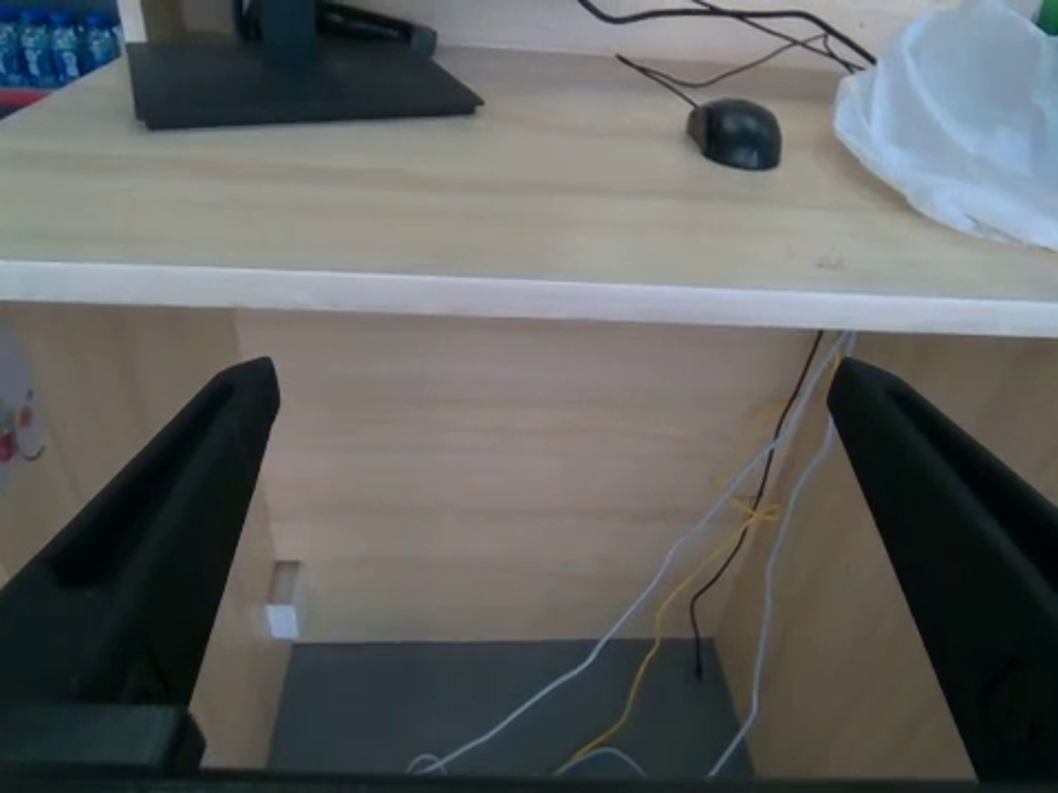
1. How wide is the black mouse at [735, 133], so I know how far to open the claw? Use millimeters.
roughly 60 mm
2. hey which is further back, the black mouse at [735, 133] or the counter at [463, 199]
The black mouse, I'd say.
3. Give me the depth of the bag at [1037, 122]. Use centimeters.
It's roughly 36.3 cm from the lens.
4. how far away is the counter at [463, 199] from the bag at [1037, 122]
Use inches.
Around 11.7 in.
